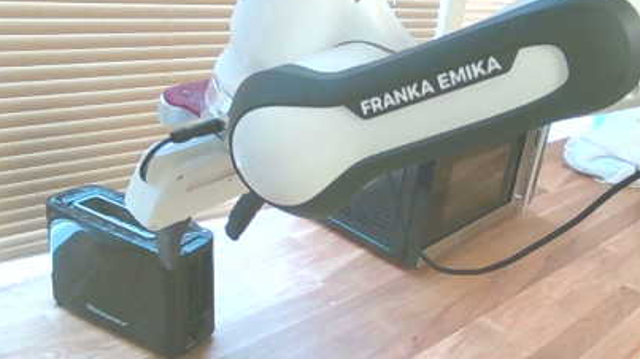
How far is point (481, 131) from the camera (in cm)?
34.0
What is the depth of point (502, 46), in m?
0.319
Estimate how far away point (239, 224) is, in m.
0.675
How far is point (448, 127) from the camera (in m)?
0.346
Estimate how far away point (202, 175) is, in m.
0.525
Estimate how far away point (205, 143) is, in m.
0.513
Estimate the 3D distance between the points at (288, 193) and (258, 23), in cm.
14.0
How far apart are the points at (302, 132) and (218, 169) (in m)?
0.193
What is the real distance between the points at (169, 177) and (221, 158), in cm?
4.8
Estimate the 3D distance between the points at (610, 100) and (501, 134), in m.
0.058
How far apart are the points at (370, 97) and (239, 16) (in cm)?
16.9
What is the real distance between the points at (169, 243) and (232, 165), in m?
0.106
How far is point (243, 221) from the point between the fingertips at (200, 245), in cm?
5.0
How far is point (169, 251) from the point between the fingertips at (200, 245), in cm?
6.1
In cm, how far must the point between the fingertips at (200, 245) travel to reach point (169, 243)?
6.9
